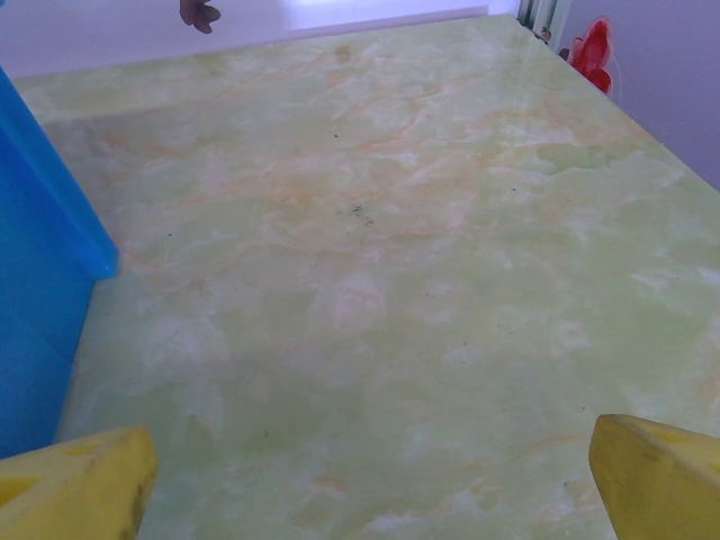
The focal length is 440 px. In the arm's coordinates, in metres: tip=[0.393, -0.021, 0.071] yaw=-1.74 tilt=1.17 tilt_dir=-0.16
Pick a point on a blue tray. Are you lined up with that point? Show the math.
Blue tray: at (56, 246)
Spot straight below the gripper: (377, 514)
Offset right in the image ≈ -0.124 m
Offset up in the image ≈ 0.089 m
Image right, in the arm's axes = (cos(yaw), sin(yaw)) = (cos(-1.74), sin(-1.74)) = (-0.168, -0.986)
Image up, in the arm's axes = (-sin(yaw), cos(yaw)) = (0.986, -0.168)
Move = offset right × image right + offset up × image up = -0.124 × (-0.168, -0.986) + 0.089 × (0.986, -0.168) = (0.109, 0.107) m
Target = tip + move = (0.393, -0.021) + (0.109, 0.107) = (0.502, 0.086) m
Length of the move = √(0.109² + 0.107²) = 0.153 m
Lined up (within 0.02 m)? 0.153 ≥ 0.02, so no
